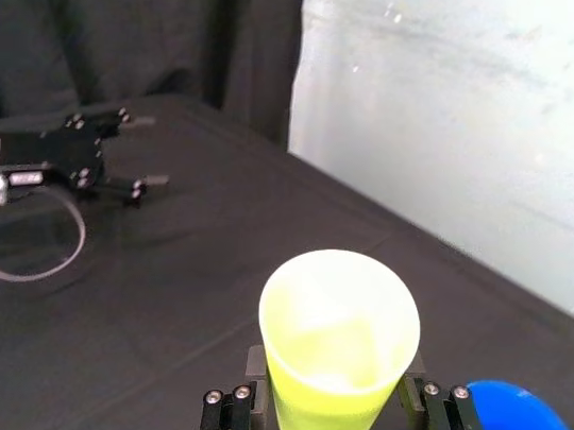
**Question:** What's the distance to the point at [47, 171] from the camera position?
**Answer:** 35.6 centimetres

**Question:** Is the point at [380, 213] nearer the camera than the point at [121, 294] is?
**Answer:** no

**Question:** Compared with the point at [307, 390], is the point at [401, 68] closer to the camera?
**Answer:** no

**Question:** Range to the point at [155, 274]?
**Answer:** 42.3 centimetres

**Question:** Range to the point at [366, 181]?
**Answer:** 92.7 centimetres

